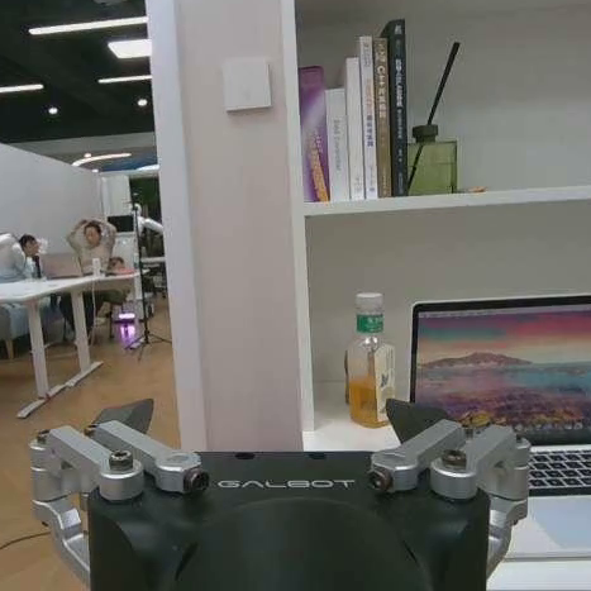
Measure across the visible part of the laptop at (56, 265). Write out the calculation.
Physical span ≈ 33.7 cm
Opposite edges: (41, 265), (80, 265)
Apparent span = 80 - 41 = 39 px
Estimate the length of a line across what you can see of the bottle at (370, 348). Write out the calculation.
Physical span ≈ 20.4 cm
Opposite edges: (370, 294), (370, 427)
Apparent span = 427 - 294 = 133 px
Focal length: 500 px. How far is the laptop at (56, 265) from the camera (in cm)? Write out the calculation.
Distance = focal length × physical span / apparent span = 500 × 33.7 / 39 = 432.1 cm
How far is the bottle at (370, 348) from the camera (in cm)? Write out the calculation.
Distance = focal length × physical span / apparent span = 500 × 20.4 / 133 = 76.7 cm
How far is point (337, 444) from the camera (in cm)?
70.8
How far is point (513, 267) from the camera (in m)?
0.942
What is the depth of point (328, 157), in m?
0.764
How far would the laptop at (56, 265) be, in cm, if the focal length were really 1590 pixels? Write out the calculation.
Distance = focal length × physical span / apparent span = 1590 × 33.7 / 39 = 1373.9 cm
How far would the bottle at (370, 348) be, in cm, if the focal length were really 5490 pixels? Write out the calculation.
Distance = focal length × physical span / apparent span = 5490 × 20.4 / 133 = 842.1 cm
